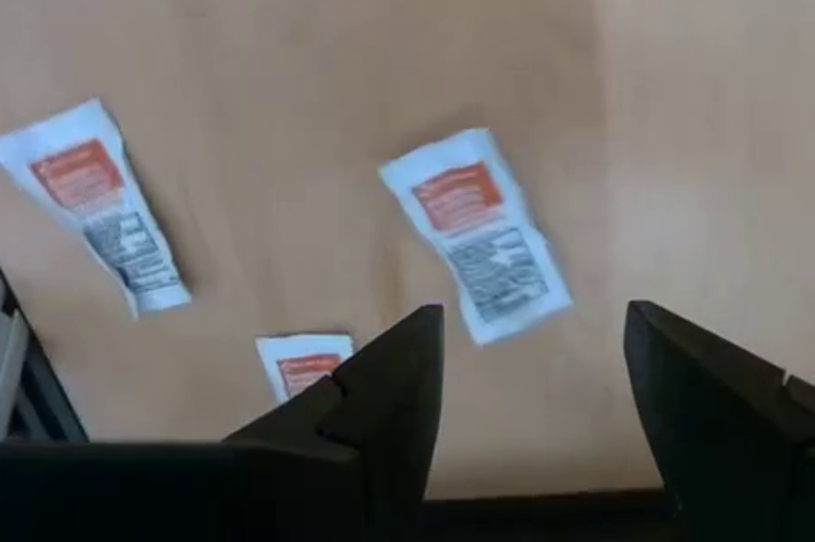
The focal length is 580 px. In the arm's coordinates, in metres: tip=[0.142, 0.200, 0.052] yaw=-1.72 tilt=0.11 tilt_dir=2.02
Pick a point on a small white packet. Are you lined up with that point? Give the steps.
Small white packet: at (449, 179)
Where the gripper would land: (532, 213)
Error right in the picture: about -0.024 m
Error up in the picture: about 0.009 m
Picture right, in the arm's axes = (cos(yaw), sin(yaw)) = (cos(-1.72), sin(-1.72)) = (-0.149, -0.989)
Picture up, in the arm's axes = (-sin(yaw), cos(yaw)) = (0.989, -0.149)
Move = error right * picture right + error up * picture up = -0.024 * (-0.149, -0.989) + 0.009 * (0.989, -0.149) = (0.012, 0.022) m
Target = tip + move = (0.142, 0.200) + (0.012, 0.022) = (0.154, 0.222) m
Length of the move = sqrt(0.012^2 + 0.022^2) = 0.025 m
Lined up (within 0.02 m)? 0.025 >= 0.02, so no
